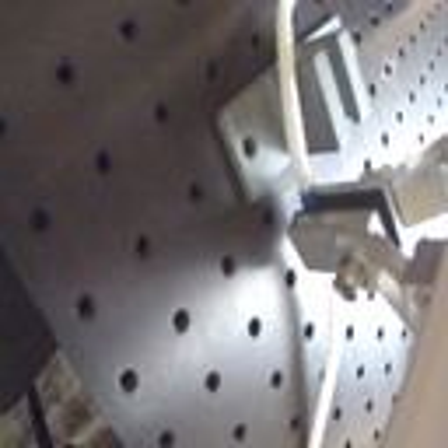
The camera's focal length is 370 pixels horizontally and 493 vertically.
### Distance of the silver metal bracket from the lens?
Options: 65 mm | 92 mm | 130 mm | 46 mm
130 mm

